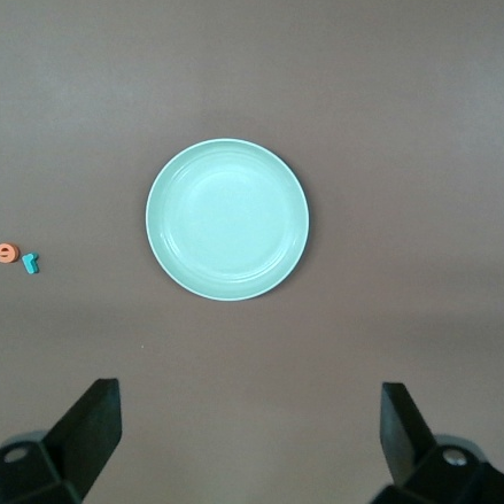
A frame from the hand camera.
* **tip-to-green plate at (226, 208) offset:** 0.06 meters to the left, then 0.04 meters up, then 0.40 meters forward.
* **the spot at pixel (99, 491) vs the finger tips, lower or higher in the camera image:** Lower.
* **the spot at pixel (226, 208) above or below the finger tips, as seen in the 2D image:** Above.
